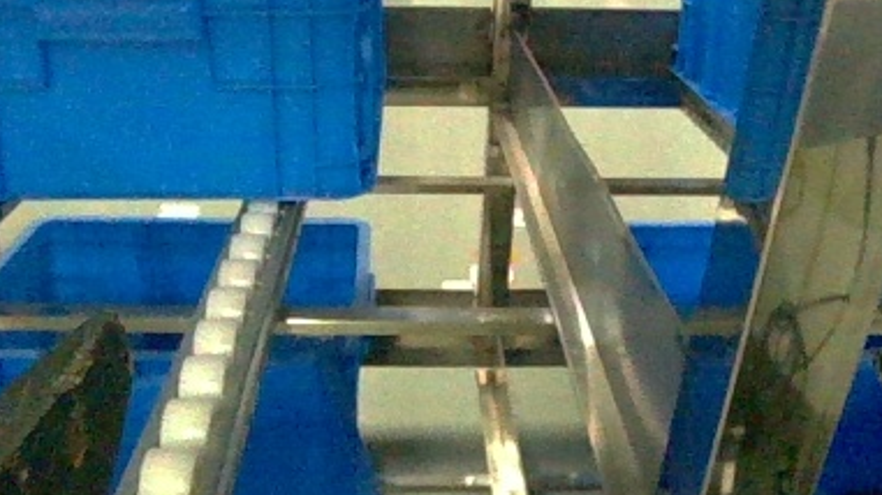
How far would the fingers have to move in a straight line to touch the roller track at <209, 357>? 40.8 centimetres
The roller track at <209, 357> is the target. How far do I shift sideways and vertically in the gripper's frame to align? 12.5 centimetres to the left, 27.0 centimetres down
